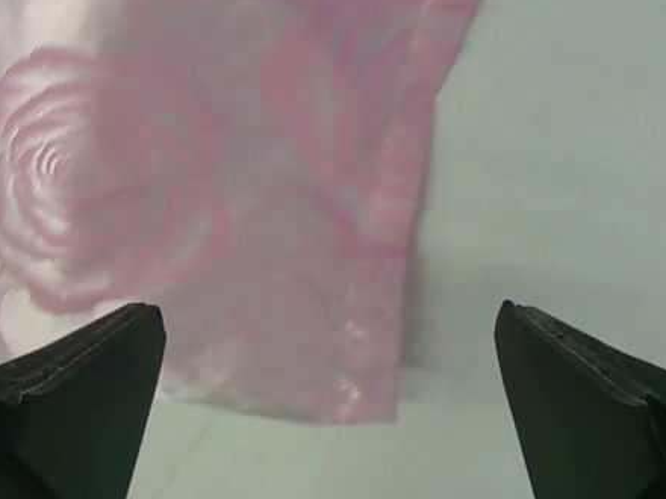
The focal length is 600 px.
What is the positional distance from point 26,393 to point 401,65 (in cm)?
28.7

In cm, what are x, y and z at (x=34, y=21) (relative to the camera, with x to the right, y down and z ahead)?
(-16.7, -12.7, 32.5)

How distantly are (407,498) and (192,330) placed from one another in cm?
17.9

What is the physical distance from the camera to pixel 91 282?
1.206 ft

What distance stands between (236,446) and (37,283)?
0.165 metres

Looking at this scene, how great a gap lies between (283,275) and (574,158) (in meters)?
0.186

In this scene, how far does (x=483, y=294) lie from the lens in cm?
36.4

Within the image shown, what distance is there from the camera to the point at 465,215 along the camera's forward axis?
1.162ft

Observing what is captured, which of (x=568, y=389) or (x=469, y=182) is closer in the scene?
(x=568, y=389)

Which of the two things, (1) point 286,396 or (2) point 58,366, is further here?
(1) point 286,396

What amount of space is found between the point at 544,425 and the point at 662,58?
0.972 ft

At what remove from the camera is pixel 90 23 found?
1.050 ft

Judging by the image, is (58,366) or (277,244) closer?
(58,366)

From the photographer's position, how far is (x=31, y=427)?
8.4cm

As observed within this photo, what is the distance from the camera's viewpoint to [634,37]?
33.1 cm

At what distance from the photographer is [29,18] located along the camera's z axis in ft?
1.067

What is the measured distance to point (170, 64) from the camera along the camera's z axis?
0.331m

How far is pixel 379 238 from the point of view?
354 mm

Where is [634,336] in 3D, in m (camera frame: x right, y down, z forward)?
(0.185, 0.053, 0.365)

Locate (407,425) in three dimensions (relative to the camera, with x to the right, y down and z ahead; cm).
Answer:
(4.8, 11.3, 38.5)

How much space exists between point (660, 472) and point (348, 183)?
11.03 inches
